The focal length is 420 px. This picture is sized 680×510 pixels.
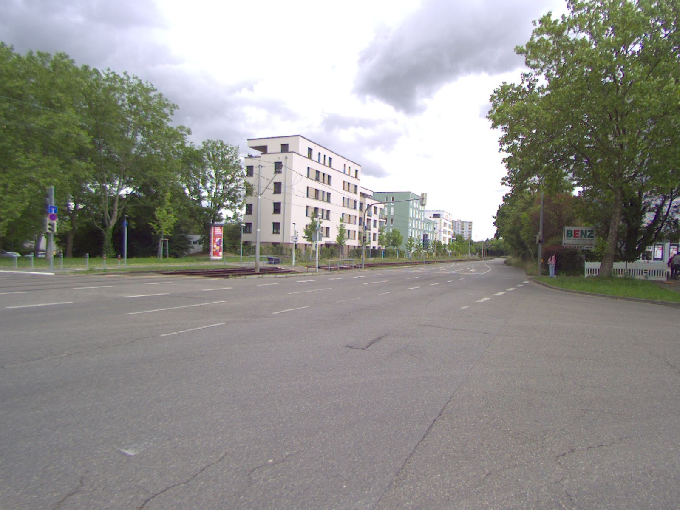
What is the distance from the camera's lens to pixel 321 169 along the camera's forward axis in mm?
70275

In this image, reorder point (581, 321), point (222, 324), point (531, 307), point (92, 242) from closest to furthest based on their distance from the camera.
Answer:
1. point (222, 324)
2. point (581, 321)
3. point (531, 307)
4. point (92, 242)

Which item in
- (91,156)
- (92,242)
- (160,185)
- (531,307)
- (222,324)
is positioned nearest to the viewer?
(222,324)

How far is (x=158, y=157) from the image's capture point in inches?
1790

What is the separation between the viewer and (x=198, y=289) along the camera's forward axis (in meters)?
14.1

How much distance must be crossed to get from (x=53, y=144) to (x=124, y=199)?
20176 mm

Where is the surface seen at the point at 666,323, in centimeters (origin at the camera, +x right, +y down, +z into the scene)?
(721, 146, 907)

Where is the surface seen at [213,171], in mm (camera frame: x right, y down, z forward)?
(-16420, -10429, 54627)

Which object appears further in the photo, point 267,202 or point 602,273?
point 267,202

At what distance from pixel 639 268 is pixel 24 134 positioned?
46932 mm

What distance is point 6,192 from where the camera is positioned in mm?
31144

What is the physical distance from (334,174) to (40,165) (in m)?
48.5

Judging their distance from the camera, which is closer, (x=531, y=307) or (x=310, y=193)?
(x=531, y=307)

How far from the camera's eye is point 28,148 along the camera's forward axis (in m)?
32.1

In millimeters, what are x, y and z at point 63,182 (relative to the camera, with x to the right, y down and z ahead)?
(-22689, -5686, 35013)

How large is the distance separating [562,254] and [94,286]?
28.8 m

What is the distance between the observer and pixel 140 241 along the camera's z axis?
55.9 meters

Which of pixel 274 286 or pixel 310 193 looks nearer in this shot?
pixel 274 286

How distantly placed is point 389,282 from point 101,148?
3662cm

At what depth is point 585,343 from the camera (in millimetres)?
6814

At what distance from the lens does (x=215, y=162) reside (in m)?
54.9

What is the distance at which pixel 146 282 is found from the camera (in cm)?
1666

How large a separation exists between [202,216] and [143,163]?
944 cm
